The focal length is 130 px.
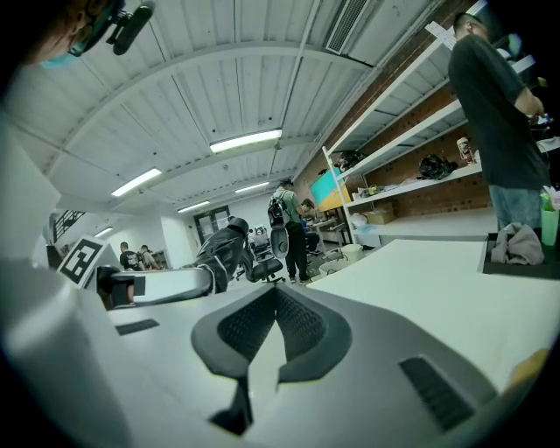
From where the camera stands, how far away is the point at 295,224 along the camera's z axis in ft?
6.170

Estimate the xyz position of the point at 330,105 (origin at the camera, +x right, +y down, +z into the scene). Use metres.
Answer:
(0.992, -2.196, 1.971)

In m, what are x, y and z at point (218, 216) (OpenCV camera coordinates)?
(-2.323, -0.126, 4.841)

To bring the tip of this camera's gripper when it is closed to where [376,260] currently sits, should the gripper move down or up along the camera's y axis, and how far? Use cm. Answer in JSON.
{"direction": "down", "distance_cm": 13.2}

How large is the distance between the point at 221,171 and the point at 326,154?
2.847m

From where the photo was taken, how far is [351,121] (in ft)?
5.865

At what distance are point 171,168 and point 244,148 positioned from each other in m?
1.696

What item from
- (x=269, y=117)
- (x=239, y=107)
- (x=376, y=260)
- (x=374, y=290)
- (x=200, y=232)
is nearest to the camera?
(x=374, y=290)

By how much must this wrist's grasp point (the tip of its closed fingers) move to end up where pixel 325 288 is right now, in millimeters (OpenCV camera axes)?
(190, 212, 355)

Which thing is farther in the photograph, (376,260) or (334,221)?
(334,221)

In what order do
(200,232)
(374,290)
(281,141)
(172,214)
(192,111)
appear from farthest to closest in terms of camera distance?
(200,232), (172,214), (281,141), (192,111), (374,290)

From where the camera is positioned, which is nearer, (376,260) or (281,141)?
(376,260)

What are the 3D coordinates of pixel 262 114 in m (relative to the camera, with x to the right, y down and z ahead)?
(-0.266, -1.803, 1.898)

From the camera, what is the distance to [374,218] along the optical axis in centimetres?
161.4

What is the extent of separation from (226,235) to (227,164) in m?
3.581

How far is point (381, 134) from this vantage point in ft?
4.582

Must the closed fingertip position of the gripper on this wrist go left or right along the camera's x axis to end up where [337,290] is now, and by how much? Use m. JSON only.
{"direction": "right", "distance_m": 0.217}

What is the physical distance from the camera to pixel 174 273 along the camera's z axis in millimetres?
98

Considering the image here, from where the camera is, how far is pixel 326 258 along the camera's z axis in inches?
86.11

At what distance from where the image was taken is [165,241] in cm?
339.4

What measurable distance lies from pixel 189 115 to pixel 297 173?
374.7cm

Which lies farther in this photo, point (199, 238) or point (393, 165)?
point (199, 238)

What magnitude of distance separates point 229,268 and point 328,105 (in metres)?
3.058

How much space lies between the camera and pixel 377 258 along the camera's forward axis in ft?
1.715

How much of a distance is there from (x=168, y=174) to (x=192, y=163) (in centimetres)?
62.4

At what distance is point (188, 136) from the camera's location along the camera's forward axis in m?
1.798

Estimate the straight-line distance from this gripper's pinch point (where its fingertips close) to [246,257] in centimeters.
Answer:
197.1
